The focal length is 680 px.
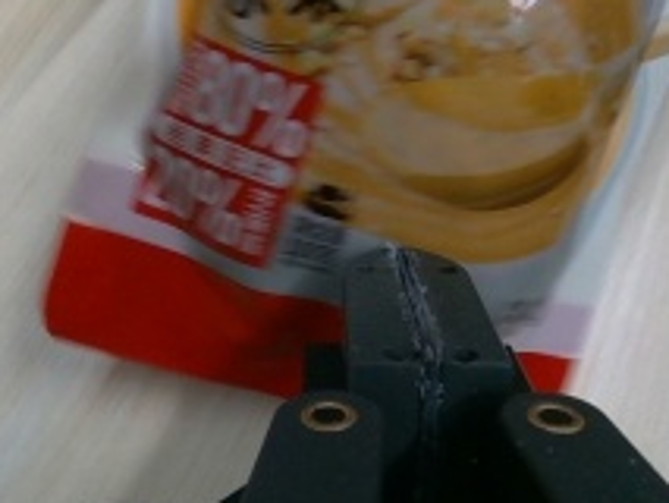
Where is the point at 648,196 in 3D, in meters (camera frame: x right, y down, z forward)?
(0.072, -0.013, 0.155)

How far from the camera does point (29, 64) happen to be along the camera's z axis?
145 mm

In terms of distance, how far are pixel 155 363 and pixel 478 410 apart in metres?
0.06

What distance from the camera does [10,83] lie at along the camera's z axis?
0.14 m

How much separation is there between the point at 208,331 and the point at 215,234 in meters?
0.02

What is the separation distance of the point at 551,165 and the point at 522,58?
19 millimetres

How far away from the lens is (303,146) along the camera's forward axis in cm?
11.3

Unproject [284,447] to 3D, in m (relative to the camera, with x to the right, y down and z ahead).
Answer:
(-0.005, 0.018, 0.064)

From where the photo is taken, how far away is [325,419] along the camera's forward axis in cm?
7.0

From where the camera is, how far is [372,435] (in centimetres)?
6.5

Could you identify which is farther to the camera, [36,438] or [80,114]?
[80,114]

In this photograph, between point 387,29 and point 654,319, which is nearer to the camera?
point 387,29

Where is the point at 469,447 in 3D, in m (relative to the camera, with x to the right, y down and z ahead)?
(0.015, 0.022, 0.076)

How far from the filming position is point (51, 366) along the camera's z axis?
12.3 centimetres

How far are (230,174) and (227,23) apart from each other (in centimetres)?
2.4

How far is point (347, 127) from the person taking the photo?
0.367 feet

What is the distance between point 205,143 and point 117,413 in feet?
0.17

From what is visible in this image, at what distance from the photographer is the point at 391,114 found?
0.11 m

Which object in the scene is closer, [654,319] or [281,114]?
[281,114]

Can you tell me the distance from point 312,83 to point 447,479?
0.213 ft

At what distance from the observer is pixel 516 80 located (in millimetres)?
110
